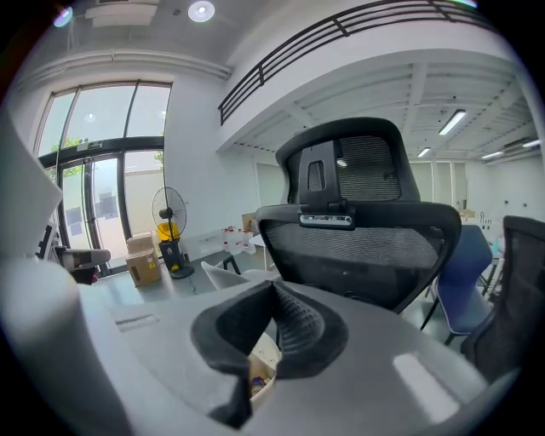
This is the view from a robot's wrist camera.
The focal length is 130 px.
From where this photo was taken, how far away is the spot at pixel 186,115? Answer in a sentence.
The distance between the camera and the spot at pixel 186,115 comes out to 2.18 meters.
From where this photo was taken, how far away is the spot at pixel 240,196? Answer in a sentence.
The distance between the camera and the spot at pixel 240,196 comes out to 3.40 meters.
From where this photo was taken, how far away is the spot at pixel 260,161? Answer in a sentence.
The distance between the camera and the spot at pixel 260,161 comes out to 3.86 meters.
